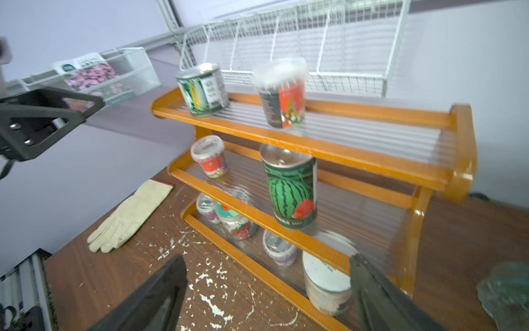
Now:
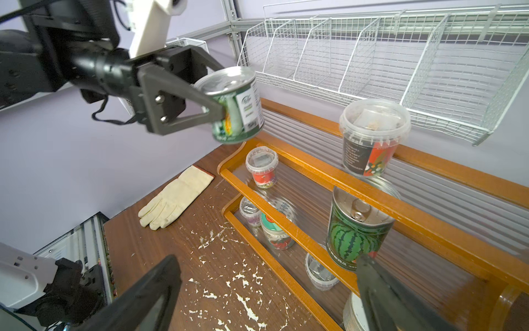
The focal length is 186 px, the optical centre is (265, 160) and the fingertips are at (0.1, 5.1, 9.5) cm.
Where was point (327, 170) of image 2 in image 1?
[253, 131]
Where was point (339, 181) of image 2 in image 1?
[261, 136]
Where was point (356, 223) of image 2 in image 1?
[278, 168]
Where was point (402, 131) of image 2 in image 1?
[299, 73]
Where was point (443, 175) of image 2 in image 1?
[349, 115]
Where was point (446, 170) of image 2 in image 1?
[354, 110]
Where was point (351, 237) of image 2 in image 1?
[281, 187]
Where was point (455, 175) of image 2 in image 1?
[362, 112]
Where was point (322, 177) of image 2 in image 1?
[248, 137]
